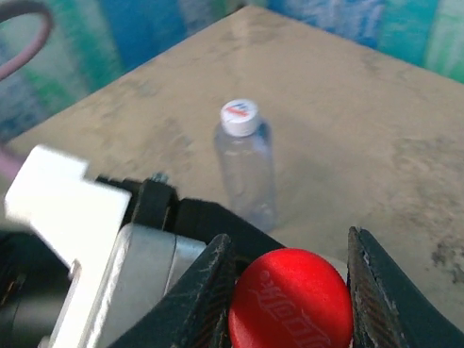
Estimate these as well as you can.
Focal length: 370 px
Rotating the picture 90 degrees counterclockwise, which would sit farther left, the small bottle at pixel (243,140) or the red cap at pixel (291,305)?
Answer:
The small bottle.
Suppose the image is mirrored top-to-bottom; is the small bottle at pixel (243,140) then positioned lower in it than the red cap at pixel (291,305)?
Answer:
Yes.
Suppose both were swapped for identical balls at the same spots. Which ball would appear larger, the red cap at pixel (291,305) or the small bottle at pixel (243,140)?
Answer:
The red cap.
